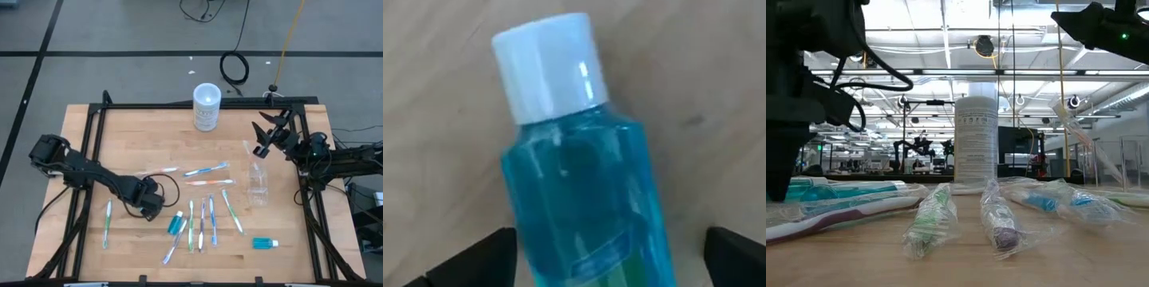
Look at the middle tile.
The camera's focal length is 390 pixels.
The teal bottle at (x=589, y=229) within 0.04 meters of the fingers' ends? Yes.
